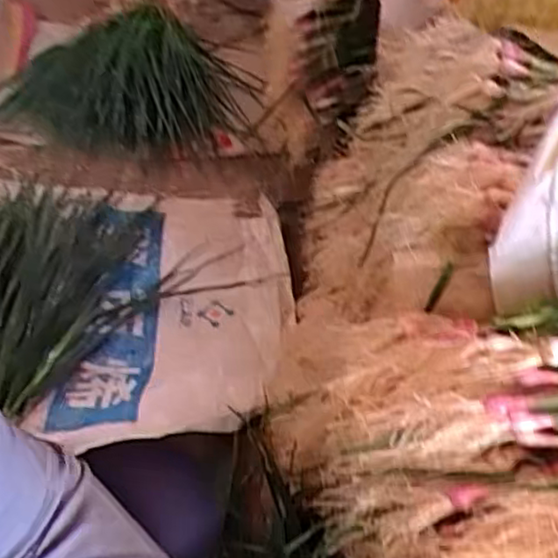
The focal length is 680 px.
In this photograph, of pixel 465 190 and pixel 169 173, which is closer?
pixel 465 190

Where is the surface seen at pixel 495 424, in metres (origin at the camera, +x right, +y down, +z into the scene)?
(0.131, 0.088, 0.409)

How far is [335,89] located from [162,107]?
1.436ft

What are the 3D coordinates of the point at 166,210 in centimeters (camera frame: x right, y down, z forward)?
(-20.6, -12.6, 124.7)

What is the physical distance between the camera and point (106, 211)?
3.942ft

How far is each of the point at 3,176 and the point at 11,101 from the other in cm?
30.9

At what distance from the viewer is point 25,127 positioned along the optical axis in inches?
54.59

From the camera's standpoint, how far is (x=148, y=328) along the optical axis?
1061mm

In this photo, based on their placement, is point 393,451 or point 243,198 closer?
point 393,451

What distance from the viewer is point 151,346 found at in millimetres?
1041

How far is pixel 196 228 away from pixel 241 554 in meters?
0.610

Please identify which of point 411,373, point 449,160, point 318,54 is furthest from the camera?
point 318,54

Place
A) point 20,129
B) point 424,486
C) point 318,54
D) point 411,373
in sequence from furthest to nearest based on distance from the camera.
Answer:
point 20,129
point 318,54
point 411,373
point 424,486

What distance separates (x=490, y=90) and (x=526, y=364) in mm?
253

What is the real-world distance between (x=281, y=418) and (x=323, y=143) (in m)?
0.521

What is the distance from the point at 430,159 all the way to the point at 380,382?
0.194 m

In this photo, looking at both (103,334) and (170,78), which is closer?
(103,334)

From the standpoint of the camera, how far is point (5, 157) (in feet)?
4.321

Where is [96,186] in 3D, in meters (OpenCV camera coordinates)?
(-0.330, -0.167, 1.231)

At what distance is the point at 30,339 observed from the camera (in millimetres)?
1016

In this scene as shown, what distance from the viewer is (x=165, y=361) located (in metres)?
1.016

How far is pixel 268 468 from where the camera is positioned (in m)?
0.747

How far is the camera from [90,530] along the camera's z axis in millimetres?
373
